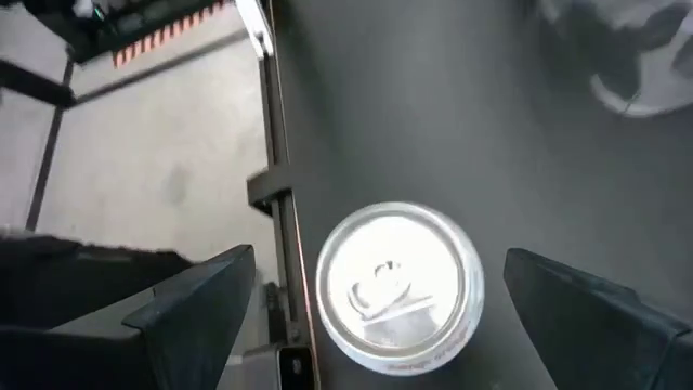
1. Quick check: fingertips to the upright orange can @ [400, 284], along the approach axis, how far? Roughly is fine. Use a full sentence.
Counting only the direction the gripper points, the upright orange can @ [400, 284] is ahead of the jaw tips by 1cm.
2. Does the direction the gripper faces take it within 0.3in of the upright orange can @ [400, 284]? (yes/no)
no
